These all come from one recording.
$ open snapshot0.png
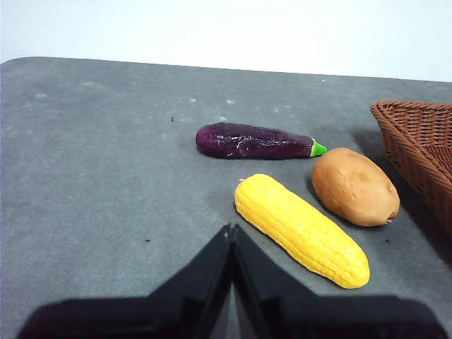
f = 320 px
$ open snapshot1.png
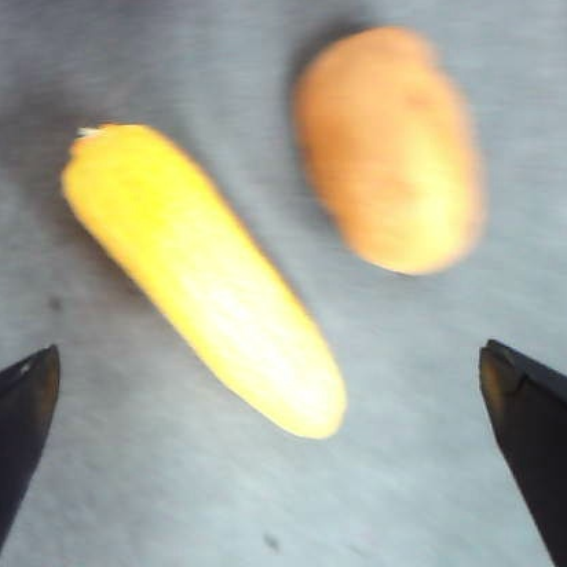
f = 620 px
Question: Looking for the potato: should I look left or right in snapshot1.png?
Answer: right

